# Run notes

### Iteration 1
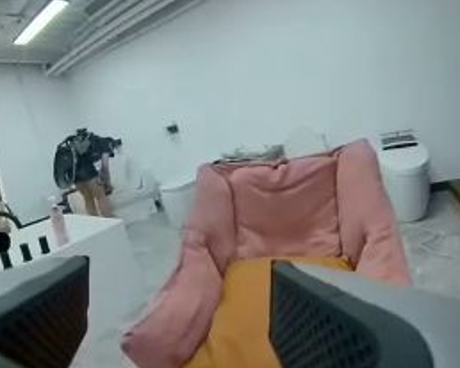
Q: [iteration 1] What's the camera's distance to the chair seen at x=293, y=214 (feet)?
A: approximately 3.0 feet
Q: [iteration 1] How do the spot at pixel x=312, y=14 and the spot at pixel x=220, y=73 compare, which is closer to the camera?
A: the spot at pixel x=312, y=14

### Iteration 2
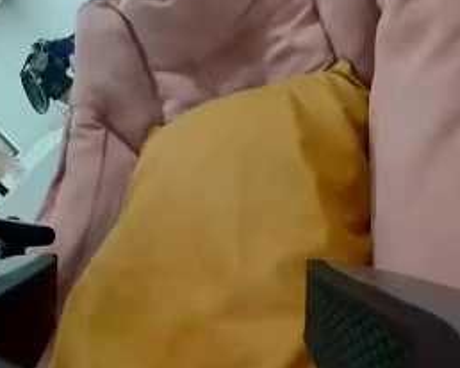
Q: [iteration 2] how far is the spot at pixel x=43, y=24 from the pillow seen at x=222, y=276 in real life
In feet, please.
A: approximately 15.1 feet

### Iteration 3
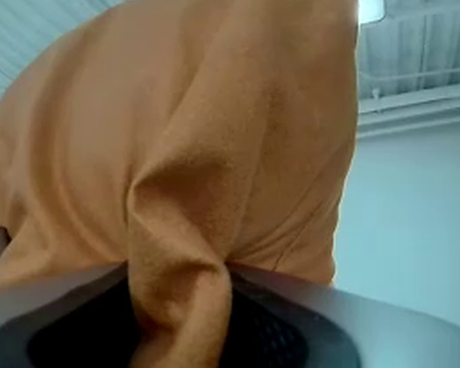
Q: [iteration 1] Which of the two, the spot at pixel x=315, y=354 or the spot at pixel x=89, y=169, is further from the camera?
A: the spot at pixel x=89, y=169
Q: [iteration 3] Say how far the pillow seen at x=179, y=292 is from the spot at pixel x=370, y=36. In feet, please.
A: approximately 7.0 feet
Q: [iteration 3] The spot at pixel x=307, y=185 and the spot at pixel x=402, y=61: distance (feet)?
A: approximately 7.7 feet
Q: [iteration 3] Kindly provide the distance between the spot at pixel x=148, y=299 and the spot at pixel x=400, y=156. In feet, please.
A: approximately 8.1 feet
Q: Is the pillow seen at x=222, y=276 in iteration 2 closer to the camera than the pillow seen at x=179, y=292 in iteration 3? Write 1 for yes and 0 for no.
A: 0
